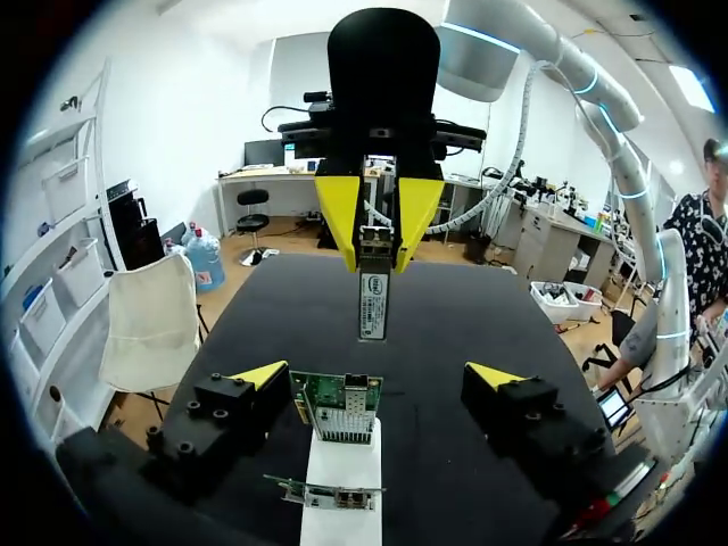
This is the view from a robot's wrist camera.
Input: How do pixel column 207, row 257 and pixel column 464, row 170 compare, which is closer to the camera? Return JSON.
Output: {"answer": "pixel column 207, row 257"}
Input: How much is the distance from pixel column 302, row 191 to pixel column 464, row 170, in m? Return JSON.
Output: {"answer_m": 2.04}
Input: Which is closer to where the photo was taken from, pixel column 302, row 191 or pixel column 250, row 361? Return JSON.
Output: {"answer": "pixel column 250, row 361"}
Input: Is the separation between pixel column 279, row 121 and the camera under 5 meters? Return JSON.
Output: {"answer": true}
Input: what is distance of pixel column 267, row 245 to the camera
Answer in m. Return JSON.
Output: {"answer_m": 2.37}
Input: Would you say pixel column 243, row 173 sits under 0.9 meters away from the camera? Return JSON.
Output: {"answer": false}
